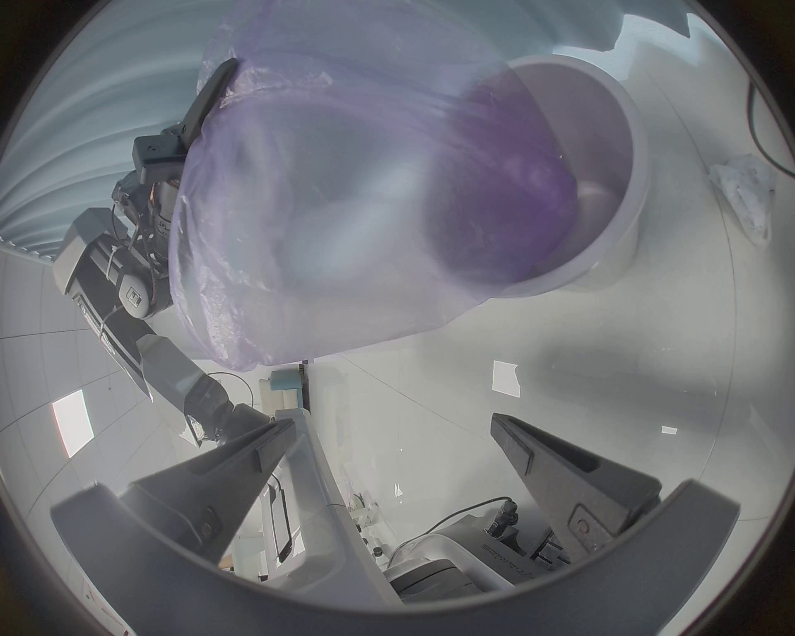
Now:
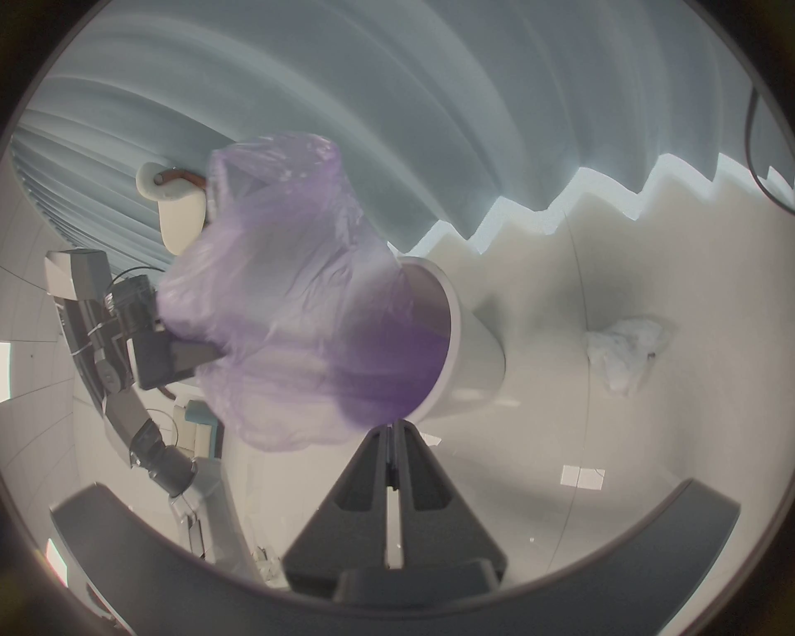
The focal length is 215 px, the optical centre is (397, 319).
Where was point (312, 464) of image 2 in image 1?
[403, 399]
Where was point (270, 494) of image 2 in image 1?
[361, 439]
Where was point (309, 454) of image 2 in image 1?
[397, 389]
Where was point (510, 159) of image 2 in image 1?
out of view
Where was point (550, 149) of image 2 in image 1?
out of view
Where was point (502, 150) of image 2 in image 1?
out of view
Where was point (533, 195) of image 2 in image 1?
out of view
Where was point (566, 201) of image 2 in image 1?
out of view
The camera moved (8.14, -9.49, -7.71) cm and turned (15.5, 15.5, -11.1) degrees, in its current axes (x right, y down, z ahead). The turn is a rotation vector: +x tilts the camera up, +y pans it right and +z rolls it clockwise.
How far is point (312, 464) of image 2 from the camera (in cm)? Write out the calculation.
Same point in image 1: (403, 399)
Lens distortion: too large to triangulate
Estimated depth ≈ 67.2 cm
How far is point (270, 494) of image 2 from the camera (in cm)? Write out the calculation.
Same point in image 1: (361, 439)
Lens distortion: too large to triangulate
Estimated depth ≈ 84.8 cm
